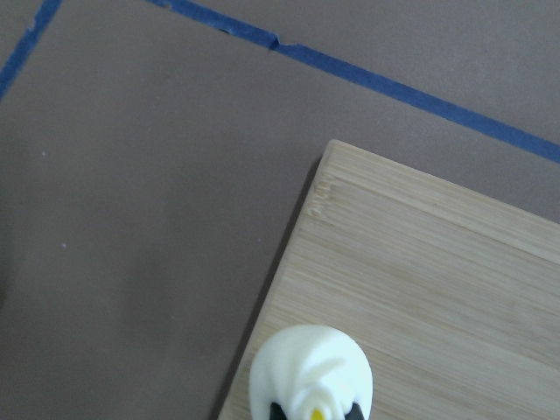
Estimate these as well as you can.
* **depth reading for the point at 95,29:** 231 millimeters.
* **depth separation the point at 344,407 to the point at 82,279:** 76 millimeters.
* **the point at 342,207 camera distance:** 198 millimeters.
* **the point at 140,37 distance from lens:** 231 millimeters.
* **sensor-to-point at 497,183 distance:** 216 millimeters.
